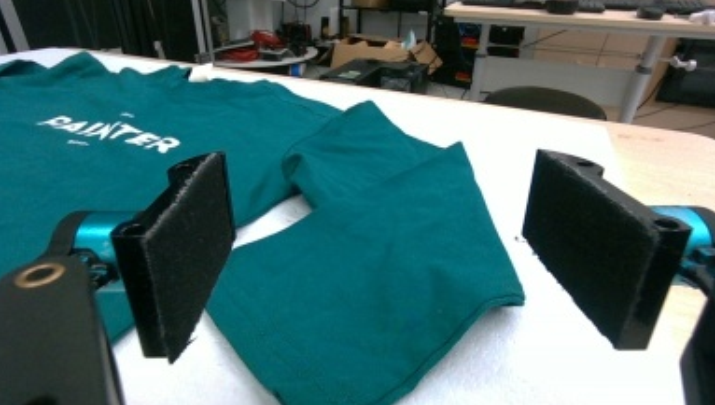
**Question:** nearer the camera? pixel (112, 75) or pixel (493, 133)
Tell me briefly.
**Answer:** Looking at pixel (112, 75) and pixel (493, 133), the camera sits closer to pixel (493, 133).

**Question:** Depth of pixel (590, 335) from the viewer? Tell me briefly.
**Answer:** In this image, the depth of pixel (590, 335) is roughly 6.9in.

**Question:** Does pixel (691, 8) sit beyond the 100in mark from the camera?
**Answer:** no

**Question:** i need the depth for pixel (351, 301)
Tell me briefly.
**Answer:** The range from the camera to pixel (351, 301) is 7.3in.

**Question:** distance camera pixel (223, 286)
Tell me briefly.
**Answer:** In this image, the depth of pixel (223, 286) is roughly 7.4in.

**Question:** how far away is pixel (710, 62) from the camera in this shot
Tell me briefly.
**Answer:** Seen from the camera, pixel (710, 62) lies at a depth of 76.6in.

